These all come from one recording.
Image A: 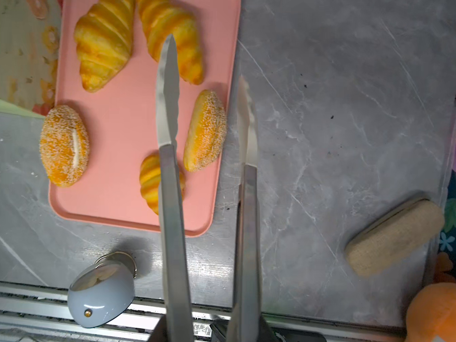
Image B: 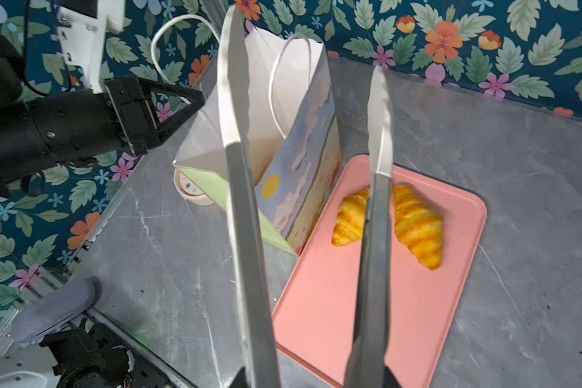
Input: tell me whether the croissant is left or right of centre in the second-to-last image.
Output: left
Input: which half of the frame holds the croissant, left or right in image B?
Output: right
